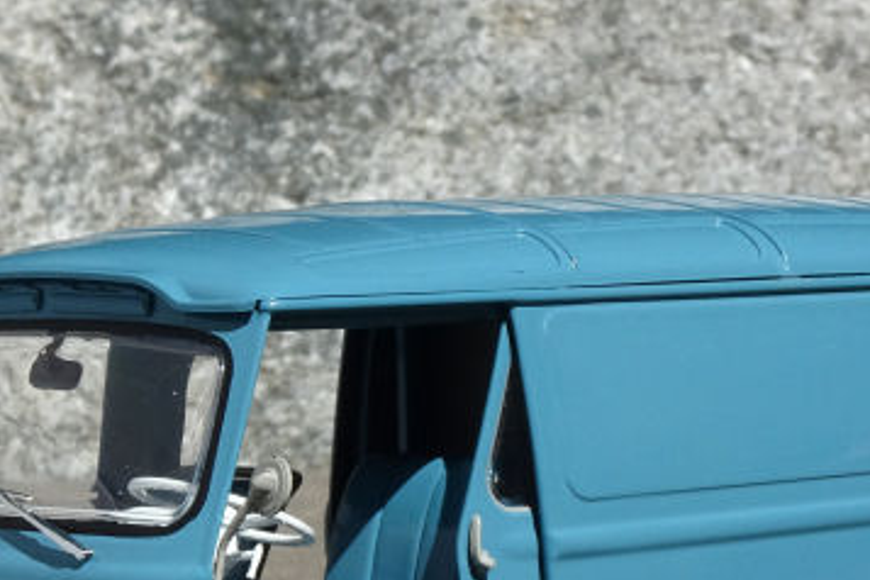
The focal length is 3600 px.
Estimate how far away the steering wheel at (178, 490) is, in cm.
43.0
